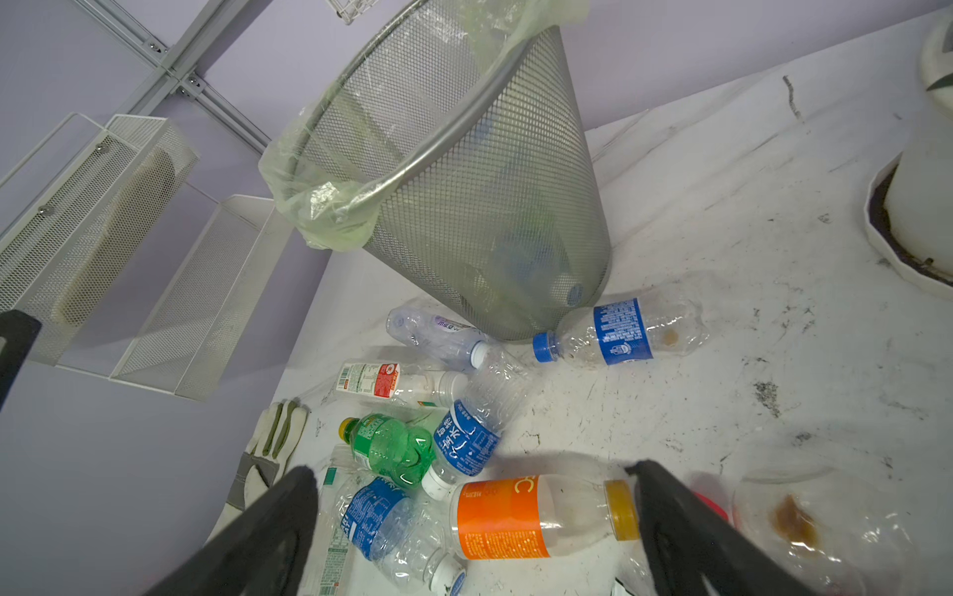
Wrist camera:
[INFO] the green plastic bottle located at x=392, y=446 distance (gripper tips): 13 inches.
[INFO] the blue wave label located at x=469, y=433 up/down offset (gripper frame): Down 7 inches.
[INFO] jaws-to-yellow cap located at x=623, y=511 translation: Right 5 inches; down 7 inches; forward 4 inches.
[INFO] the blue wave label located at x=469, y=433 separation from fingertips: 10 inches.
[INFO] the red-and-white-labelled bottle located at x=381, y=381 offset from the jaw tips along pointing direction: 11 inches.
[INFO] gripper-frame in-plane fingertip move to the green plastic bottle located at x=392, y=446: Left 3 inches; down 10 inches.
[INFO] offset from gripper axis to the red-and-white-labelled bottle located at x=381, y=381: Left 4 inches; down 8 inches.
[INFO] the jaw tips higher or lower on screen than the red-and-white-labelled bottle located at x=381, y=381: Lower.
